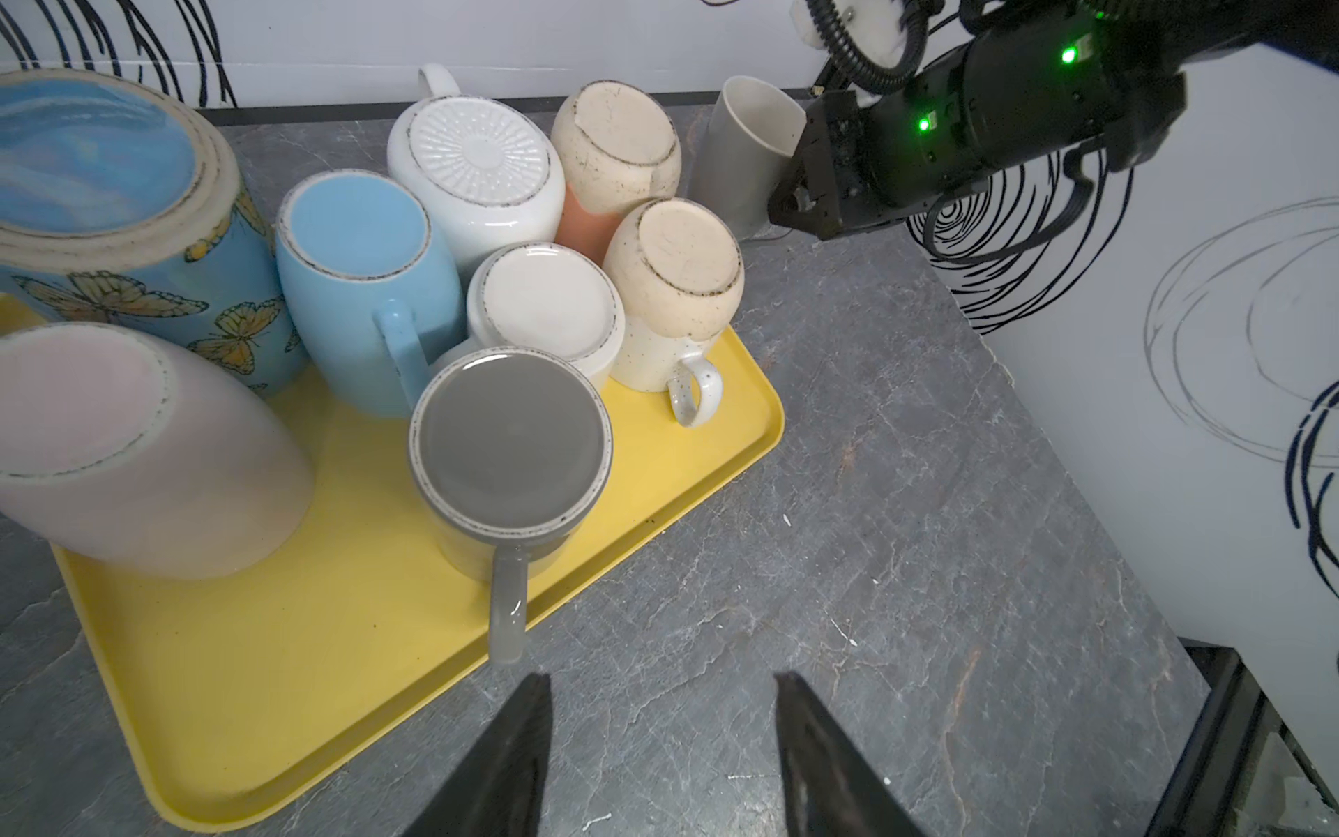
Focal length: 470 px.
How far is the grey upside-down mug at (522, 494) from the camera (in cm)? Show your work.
Real size ~ 6.3 cm
Endpoints: (450, 525), (612, 456)
Size in pixels = sqrt((612 - 450)**2 + (525 - 456)**2) = 176 px
Depth = focal length * real size / size in pixels = 470 * 6.3 / 176 = 16.8 cm
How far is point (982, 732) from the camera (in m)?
0.338
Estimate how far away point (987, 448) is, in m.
0.450
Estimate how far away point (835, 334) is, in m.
0.435
